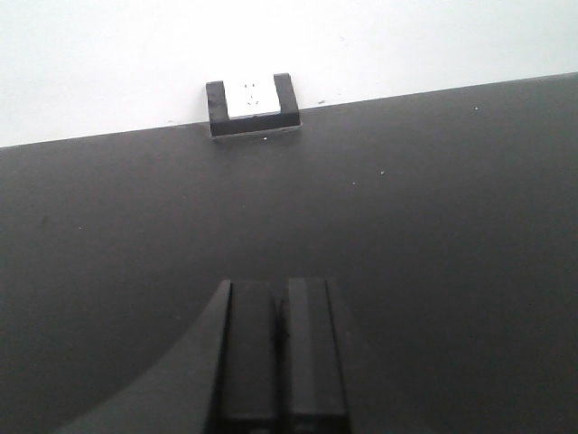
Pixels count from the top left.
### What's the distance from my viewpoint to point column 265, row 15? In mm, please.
Approx. 746 mm.

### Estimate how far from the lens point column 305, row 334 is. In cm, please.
Approx. 9.4 cm.

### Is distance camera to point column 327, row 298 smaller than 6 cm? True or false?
False.

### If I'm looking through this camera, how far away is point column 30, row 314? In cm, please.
Approx. 38.1 cm.

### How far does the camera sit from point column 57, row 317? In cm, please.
Approx. 37.3 cm.

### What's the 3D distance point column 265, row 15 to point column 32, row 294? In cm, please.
Approx. 55.5 cm.

